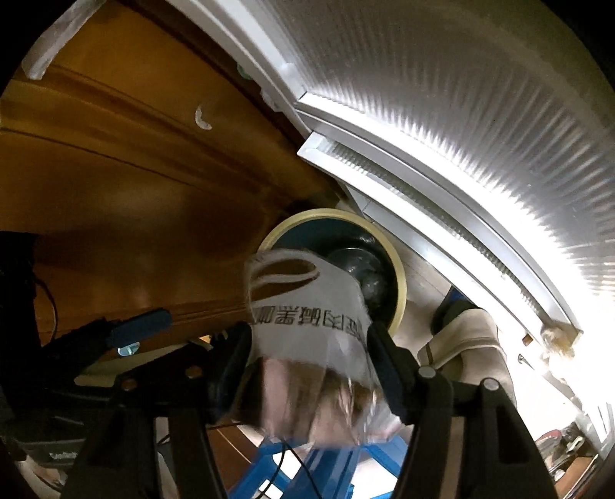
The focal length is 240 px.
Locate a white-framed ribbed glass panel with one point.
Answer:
(461, 115)

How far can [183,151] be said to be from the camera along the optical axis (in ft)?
0.546

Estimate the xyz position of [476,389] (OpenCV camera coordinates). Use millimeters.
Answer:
(67, 50, 66)

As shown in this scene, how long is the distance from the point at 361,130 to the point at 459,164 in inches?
2.20

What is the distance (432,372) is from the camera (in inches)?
2.97

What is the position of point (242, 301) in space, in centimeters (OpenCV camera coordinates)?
(-13.2, 7.8, 45.9)

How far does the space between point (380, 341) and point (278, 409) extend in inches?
2.19

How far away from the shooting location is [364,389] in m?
0.095

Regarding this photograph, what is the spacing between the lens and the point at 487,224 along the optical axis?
0.320 ft

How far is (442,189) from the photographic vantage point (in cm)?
10.8

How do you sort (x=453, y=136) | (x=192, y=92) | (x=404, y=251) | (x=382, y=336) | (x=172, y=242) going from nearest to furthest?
(x=453, y=136) → (x=382, y=336) → (x=192, y=92) → (x=172, y=242) → (x=404, y=251)

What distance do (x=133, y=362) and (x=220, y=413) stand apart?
0.277 meters

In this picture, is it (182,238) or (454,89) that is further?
(182,238)

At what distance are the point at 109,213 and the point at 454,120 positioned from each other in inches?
9.43

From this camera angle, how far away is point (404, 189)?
147 mm

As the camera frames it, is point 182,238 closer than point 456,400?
No

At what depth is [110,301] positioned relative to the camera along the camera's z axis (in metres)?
0.192

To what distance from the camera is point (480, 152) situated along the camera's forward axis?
0.239 ft
